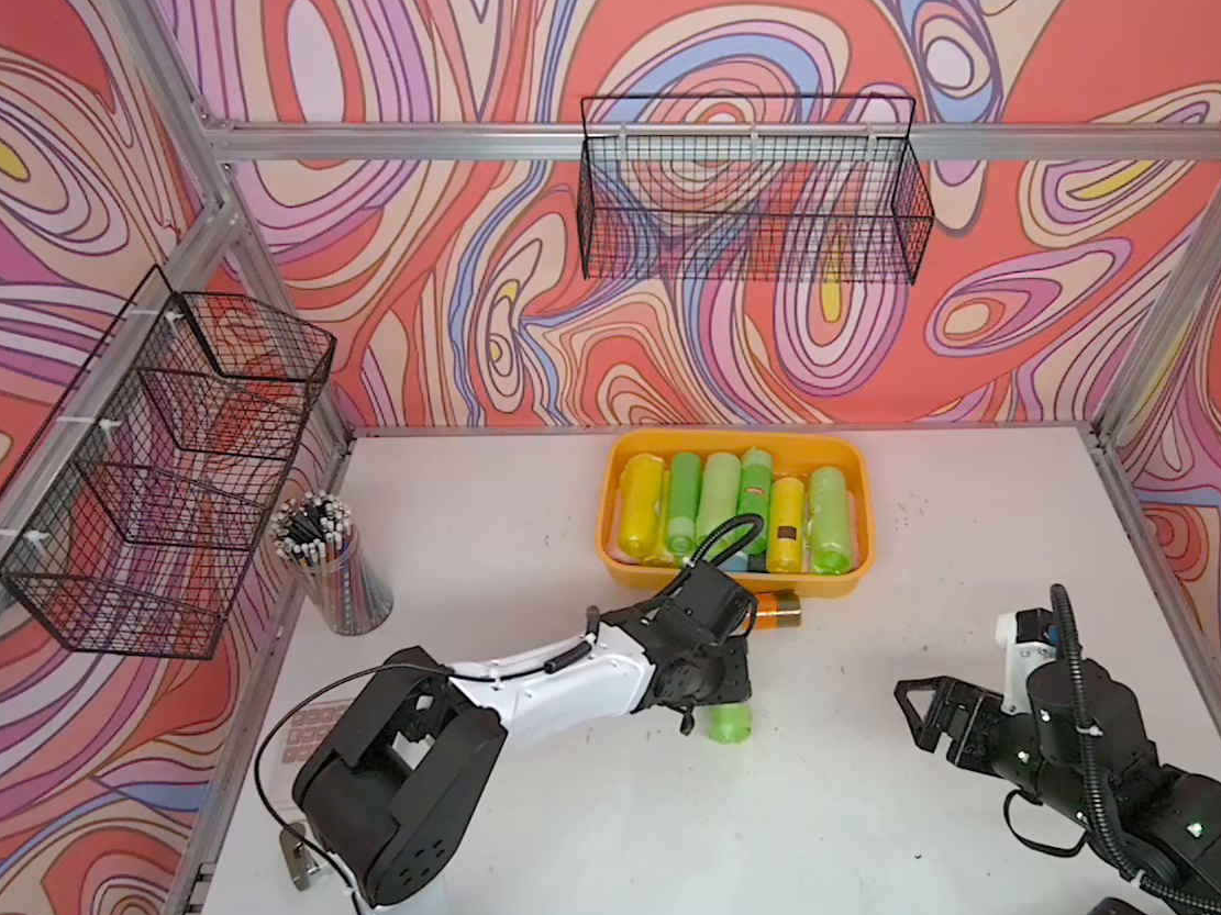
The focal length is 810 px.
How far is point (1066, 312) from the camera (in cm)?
111.7
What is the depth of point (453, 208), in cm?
98.7
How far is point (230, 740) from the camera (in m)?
0.96
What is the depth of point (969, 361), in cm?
117.7
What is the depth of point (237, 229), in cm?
95.0
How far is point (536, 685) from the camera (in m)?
0.54
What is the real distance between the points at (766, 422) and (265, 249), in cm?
72.2
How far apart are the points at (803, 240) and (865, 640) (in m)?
0.51
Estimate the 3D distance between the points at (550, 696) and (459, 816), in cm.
9.5
